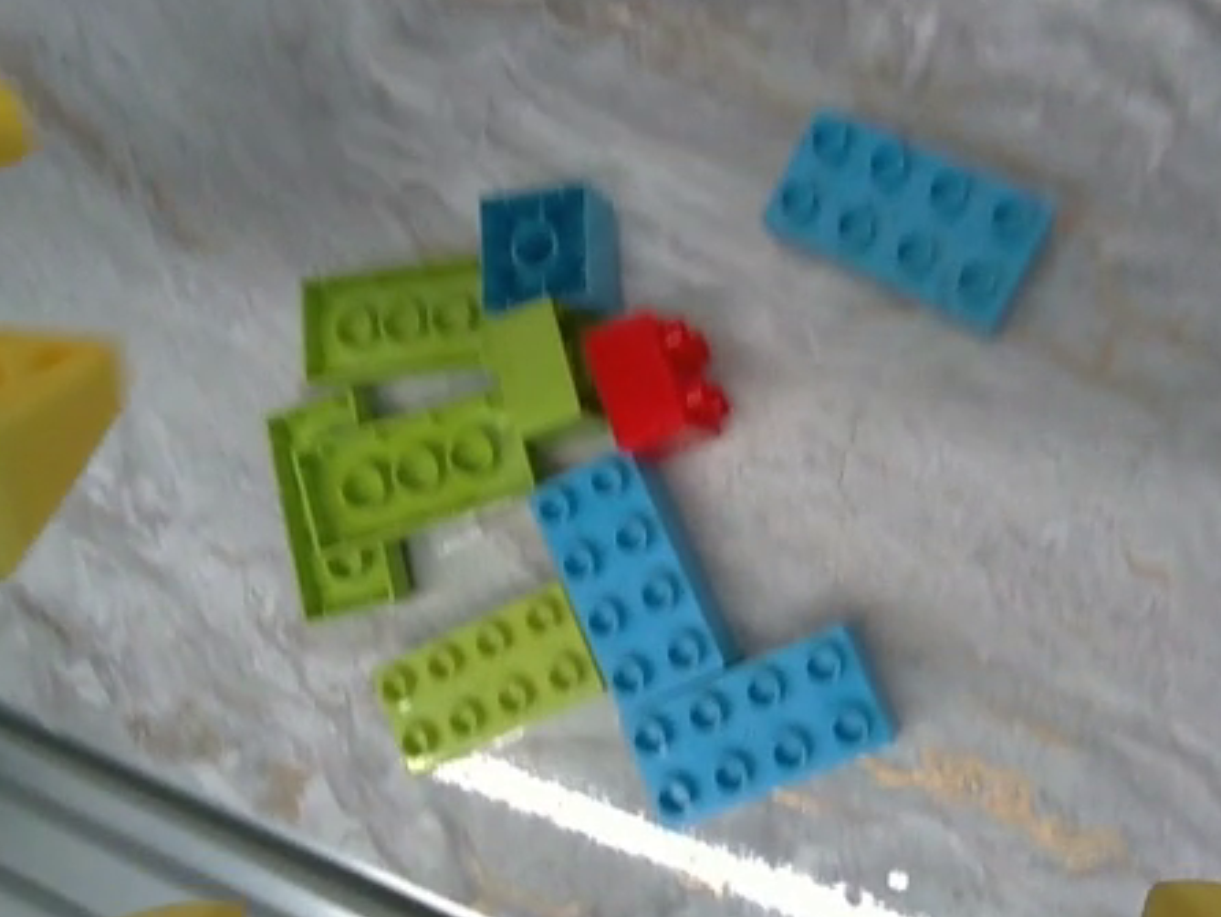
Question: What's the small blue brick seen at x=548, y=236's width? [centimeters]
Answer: Approximately 3.6 centimeters.

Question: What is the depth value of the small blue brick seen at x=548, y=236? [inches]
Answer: Approximately 11.2 inches.

